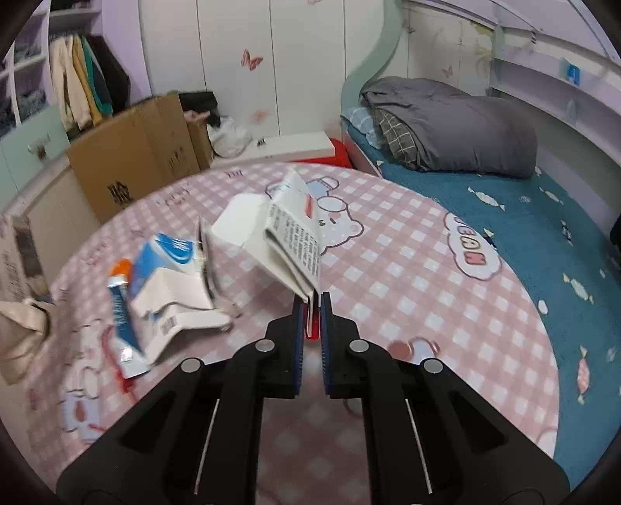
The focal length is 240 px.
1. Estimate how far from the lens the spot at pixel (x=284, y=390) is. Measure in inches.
2.6
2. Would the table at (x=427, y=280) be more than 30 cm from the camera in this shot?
no
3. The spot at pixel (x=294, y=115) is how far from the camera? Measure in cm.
127.1
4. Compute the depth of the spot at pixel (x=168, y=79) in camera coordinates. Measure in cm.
95.7
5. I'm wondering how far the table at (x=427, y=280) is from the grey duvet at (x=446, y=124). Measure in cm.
84.6
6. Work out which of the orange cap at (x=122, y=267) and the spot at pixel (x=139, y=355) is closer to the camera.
spot at pixel (x=139, y=355)
